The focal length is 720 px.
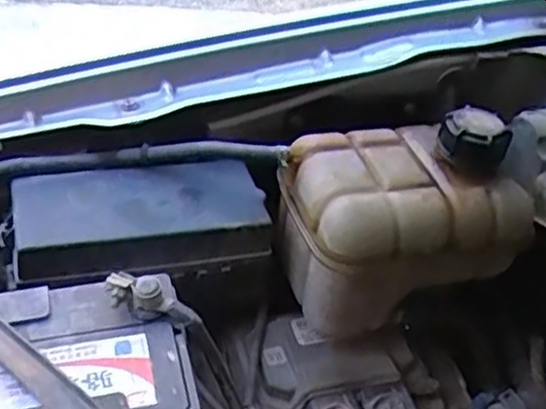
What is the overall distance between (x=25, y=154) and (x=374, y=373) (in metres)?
0.358

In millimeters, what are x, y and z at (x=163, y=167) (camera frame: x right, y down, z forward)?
(-96, -33, 625)

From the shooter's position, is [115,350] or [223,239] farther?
[223,239]

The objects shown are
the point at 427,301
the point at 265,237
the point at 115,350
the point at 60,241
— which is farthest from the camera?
the point at 427,301

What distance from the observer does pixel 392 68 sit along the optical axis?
67.7 centimetres

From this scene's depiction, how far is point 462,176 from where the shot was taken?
60.1 cm

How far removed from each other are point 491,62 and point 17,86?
1.448ft

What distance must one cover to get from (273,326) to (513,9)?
1.332ft

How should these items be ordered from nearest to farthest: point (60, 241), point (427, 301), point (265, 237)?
point (60, 241) < point (265, 237) < point (427, 301)

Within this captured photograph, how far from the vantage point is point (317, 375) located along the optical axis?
64.1cm

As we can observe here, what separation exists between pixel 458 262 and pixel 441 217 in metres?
0.049

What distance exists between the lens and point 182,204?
1.948 ft

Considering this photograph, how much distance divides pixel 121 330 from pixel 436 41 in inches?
16.82

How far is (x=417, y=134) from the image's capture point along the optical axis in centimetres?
64.5

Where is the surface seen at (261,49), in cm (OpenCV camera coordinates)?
(-1.1, -14.4, 66.2)

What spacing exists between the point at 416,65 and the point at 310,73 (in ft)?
0.342

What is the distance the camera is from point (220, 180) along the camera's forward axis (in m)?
0.628

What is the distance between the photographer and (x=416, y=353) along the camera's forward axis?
27.12 inches

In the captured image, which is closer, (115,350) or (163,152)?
(115,350)

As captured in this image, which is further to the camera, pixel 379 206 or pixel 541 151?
pixel 541 151

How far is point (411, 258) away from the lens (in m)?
0.580

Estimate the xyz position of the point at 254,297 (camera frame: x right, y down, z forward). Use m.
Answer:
(-0.017, 0.088, 0.675)

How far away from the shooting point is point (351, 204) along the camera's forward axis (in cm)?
56.3
